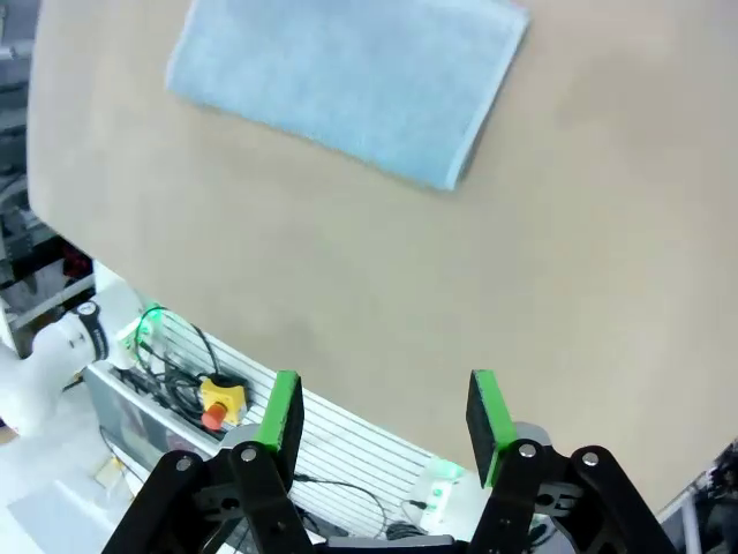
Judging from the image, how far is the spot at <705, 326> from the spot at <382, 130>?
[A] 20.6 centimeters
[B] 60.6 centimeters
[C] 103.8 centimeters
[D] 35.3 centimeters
D
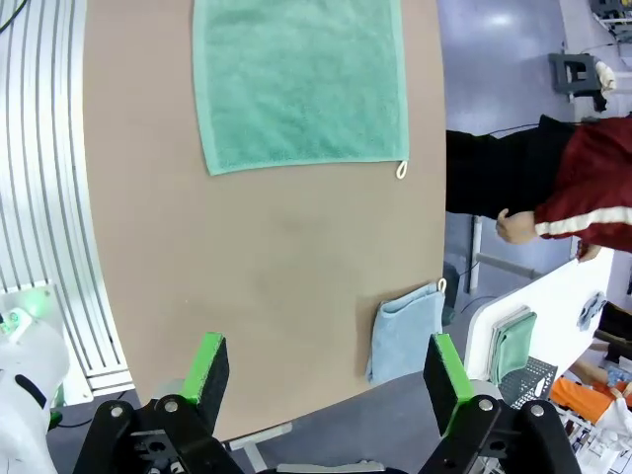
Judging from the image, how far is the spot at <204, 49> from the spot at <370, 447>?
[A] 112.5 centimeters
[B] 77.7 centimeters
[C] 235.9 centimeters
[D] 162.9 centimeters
C
